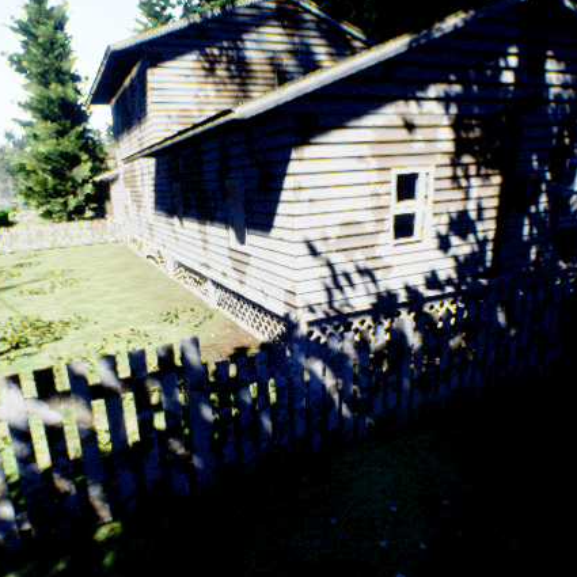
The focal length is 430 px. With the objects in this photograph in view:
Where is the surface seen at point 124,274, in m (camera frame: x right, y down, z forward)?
(-7.05, -0.57, 17.94)

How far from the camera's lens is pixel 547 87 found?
9.93 m

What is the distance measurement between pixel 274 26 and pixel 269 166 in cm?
1176

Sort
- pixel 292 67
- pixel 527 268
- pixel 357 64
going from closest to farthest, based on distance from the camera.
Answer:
pixel 357 64, pixel 527 268, pixel 292 67

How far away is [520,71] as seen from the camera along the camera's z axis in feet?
31.0

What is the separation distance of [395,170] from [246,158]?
2926 mm

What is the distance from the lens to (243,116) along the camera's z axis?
20.5 feet

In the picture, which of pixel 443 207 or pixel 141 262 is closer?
pixel 443 207

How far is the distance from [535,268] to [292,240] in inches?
261

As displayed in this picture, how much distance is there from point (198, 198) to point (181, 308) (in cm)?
325

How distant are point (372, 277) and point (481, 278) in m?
3.03

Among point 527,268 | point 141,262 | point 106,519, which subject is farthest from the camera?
point 141,262

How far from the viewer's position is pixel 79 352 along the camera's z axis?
31.0 ft

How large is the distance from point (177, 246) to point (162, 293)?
178 cm

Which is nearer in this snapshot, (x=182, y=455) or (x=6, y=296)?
(x=182, y=455)

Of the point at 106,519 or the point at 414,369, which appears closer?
the point at 106,519

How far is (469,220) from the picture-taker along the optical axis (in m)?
9.61

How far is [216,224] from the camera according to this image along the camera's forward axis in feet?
36.3

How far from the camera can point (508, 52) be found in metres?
9.18

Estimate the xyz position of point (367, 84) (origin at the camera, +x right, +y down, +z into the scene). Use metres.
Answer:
(1.31, -3.49, 7.76)

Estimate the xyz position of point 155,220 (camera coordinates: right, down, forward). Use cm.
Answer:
(-553, -279, 1752)

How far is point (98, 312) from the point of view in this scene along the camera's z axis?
1250cm

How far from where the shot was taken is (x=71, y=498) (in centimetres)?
421
